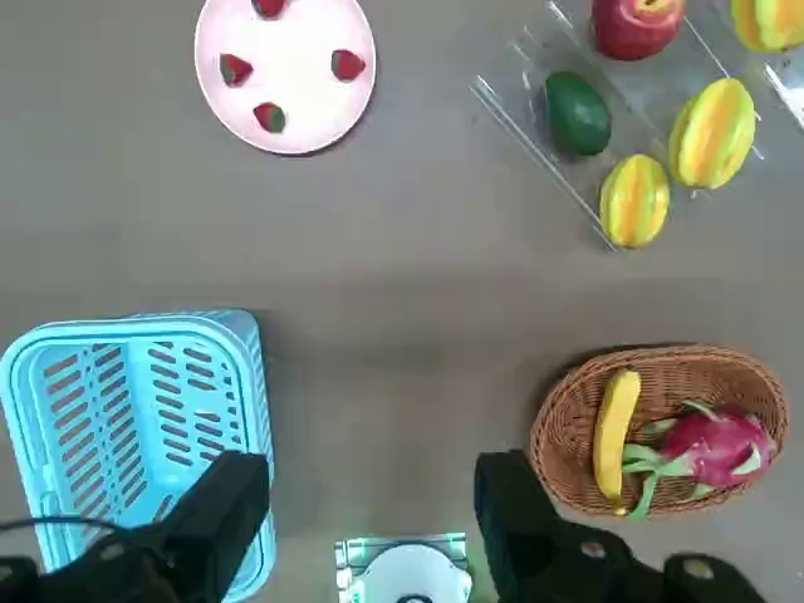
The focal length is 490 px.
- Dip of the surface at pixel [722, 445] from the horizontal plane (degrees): 31 degrees
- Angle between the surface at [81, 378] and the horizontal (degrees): 85 degrees
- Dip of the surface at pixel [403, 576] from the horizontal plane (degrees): 89 degrees
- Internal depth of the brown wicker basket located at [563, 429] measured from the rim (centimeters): 5.5 cm
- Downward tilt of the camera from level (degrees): 75 degrees
